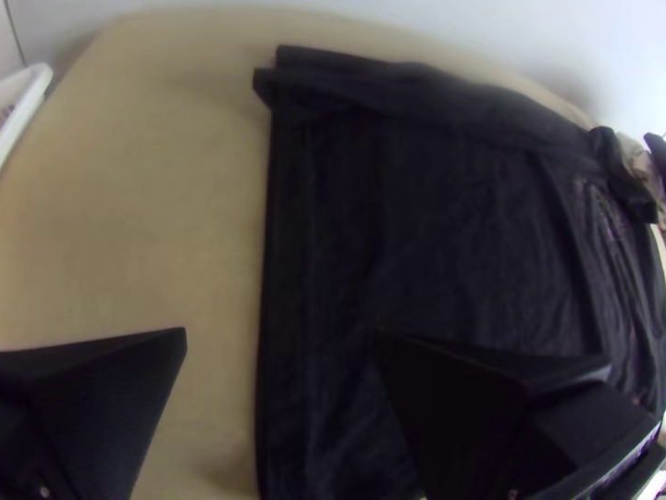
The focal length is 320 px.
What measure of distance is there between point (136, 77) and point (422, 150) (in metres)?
0.290

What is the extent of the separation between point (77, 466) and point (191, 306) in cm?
14.0

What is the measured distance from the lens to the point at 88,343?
0.057 metres

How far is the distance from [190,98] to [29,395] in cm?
28.0

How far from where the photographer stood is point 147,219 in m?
0.189

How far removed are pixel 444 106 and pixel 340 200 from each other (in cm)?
16.9

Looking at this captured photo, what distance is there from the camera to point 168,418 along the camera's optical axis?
5.60 inches

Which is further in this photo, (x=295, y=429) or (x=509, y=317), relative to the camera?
(x=509, y=317)

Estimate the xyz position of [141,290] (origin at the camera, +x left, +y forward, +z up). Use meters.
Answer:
(0.116, 0.169, -0.025)

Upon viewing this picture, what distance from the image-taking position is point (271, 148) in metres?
0.234

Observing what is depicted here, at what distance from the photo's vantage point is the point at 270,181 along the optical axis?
0.220m

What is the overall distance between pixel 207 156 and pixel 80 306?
0.143m

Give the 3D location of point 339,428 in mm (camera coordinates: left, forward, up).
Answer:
(-7, 161, -100)

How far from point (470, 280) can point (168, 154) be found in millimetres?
246

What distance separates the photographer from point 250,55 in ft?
0.942

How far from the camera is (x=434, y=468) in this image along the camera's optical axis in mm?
68

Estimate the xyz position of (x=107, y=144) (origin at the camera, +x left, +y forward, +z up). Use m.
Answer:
(0.183, 0.207, 0.091)

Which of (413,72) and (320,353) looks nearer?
(320,353)

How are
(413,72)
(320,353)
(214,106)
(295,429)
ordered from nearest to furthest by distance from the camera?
(295,429) → (320,353) → (214,106) → (413,72)

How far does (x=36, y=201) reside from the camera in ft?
0.562

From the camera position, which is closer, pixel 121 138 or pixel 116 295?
pixel 116 295

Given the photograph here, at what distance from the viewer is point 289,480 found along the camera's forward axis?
14.2 centimetres

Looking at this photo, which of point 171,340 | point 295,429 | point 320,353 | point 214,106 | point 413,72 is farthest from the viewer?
point 413,72
